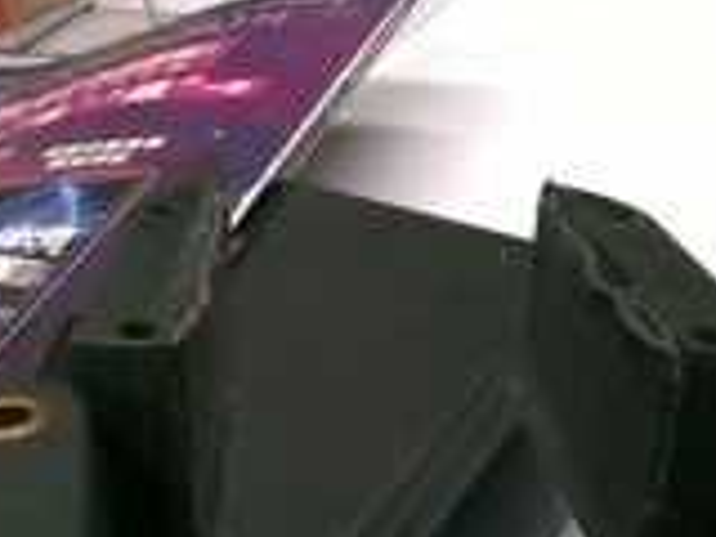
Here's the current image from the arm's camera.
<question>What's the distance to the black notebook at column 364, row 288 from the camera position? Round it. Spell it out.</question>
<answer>eighteen centimetres</answer>
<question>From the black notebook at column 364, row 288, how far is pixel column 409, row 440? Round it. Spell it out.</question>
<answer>four centimetres</answer>
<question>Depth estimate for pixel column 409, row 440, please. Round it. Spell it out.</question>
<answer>fifteen centimetres</answer>
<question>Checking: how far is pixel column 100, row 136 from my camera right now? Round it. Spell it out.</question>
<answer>twenty-four centimetres</answer>
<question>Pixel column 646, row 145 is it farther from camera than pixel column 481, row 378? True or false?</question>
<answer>true</answer>
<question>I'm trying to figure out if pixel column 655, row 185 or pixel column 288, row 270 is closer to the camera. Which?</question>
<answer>pixel column 288, row 270</answer>
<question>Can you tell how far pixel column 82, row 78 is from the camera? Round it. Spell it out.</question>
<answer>twenty-eight centimetres</answer>
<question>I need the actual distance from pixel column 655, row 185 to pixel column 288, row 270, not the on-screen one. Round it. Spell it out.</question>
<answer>twelve centimetres</answer>
